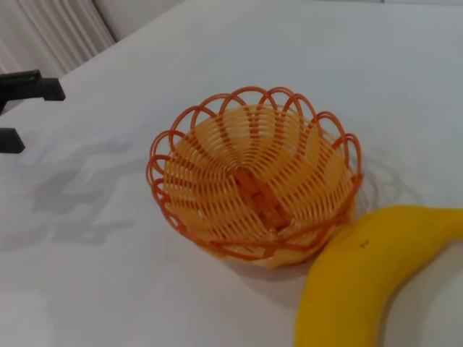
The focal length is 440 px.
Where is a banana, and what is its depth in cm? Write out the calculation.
Location: (361, 275)
Opposite edges: (332, 240), (394, 291)
Apparent size = √((394 - 332)² + (291 - 240)²) = 80 px
Actual size ≈ 3.8 cm
Depth = focal length × actual size / apparent size = 440 × 3.8 / 80 = 20.9 cm
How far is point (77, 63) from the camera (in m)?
2.01
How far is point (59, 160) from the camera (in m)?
0.47
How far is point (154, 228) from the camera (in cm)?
32.6
